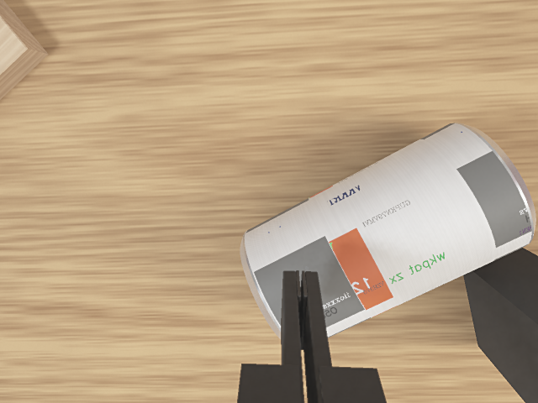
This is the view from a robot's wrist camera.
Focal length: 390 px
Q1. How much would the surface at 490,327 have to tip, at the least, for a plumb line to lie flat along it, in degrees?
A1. 0°

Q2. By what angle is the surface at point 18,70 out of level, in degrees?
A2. 90°

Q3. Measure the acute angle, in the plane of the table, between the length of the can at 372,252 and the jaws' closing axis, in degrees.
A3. 31°

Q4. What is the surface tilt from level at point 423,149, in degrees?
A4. 71°

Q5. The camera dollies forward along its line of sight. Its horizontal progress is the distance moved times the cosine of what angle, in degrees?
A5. 78°

